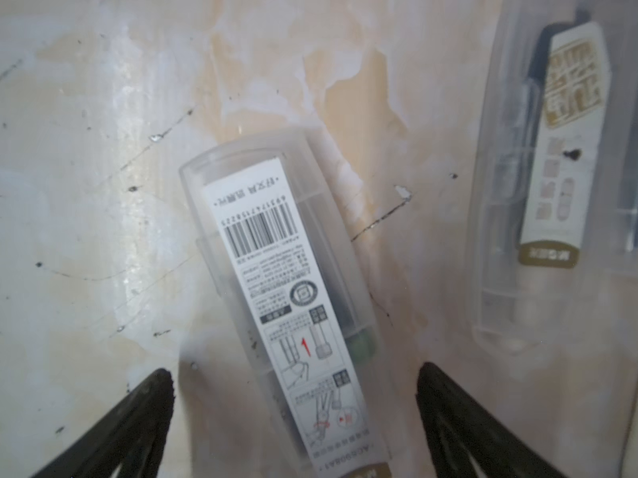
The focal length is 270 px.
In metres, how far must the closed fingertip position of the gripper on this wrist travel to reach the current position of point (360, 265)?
0.046

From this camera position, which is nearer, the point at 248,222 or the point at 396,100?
the point at 248,222

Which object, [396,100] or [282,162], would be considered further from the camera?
[396,100]

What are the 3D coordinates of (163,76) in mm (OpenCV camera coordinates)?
(-53, -52, 85)

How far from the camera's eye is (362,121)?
9.9cm

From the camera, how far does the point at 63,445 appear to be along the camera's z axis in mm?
96

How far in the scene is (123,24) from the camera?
0.081 m

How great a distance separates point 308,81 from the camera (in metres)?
0.094

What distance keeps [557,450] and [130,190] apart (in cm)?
21.1

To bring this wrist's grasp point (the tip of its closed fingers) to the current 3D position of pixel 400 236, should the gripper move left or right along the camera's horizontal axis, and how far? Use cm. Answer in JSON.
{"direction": "right", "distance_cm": 4.0}

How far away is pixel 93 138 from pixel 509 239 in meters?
0.146

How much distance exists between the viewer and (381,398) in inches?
4.64

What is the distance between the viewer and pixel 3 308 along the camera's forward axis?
85 mm

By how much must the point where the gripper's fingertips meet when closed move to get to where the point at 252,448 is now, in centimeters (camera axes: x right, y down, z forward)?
(-2.0, 3.3, 1.4)

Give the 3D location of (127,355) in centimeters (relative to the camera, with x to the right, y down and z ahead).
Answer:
(-7.2, 4.1, 9.5)

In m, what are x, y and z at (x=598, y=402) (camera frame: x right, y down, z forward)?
(0.127, 0.069, 0.138)

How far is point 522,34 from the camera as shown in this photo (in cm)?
9.3

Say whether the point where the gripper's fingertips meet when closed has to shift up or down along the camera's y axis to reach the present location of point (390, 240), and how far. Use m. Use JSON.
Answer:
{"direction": "up", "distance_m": 0.047}

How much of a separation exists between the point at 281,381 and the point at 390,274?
0.182 feet

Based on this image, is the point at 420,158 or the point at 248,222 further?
the point at 420,158

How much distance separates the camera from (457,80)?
10.4 centimetres

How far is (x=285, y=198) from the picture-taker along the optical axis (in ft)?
0.264

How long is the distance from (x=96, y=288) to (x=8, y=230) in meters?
0.034

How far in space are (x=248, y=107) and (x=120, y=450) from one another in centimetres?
10.2

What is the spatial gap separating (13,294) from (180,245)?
2.35 inches
